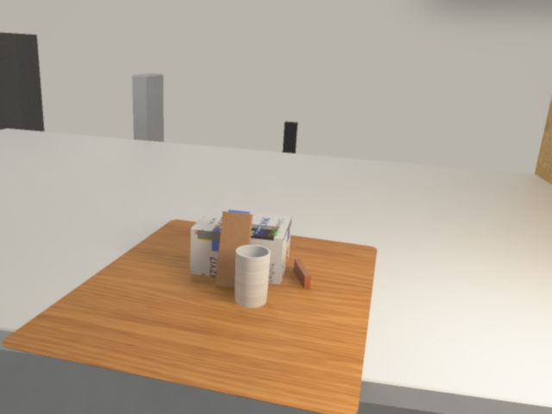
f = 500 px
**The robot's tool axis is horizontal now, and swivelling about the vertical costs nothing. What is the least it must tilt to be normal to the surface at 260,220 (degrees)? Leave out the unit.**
90

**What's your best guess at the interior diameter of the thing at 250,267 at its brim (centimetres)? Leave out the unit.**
4.0

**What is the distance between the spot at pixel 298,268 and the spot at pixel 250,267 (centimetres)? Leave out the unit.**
12.1

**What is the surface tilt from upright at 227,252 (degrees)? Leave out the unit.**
19

